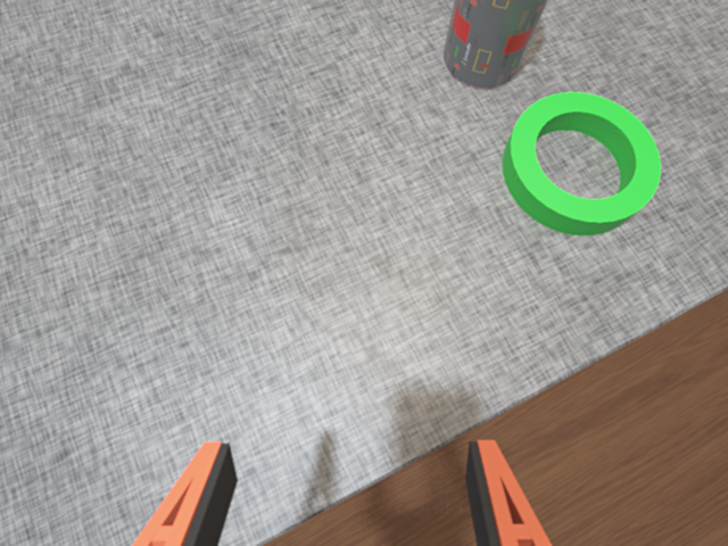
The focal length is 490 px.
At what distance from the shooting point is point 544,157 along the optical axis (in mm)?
381

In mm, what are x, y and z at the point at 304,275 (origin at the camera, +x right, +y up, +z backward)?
(-42, -2, -346)

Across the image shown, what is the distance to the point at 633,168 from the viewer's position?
35.6 centimetres

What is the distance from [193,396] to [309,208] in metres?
0.15

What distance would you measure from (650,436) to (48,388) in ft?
3.27

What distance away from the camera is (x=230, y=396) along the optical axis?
1.041ft

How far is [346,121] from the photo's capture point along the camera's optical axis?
0.39 m

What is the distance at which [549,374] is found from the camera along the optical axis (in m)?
0.32

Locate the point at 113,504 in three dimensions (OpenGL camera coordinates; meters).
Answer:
(-0.149, -0.138, -0.296)

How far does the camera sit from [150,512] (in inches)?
11.59

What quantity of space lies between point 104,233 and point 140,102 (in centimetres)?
11.4

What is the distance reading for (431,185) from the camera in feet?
1.22

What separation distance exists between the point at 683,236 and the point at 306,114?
30.6 centimetres

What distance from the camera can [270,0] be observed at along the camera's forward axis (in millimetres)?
432

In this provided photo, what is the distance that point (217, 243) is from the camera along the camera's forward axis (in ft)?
1.16

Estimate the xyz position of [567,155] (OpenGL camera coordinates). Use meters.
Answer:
(0.163, 0.094, -0.382)
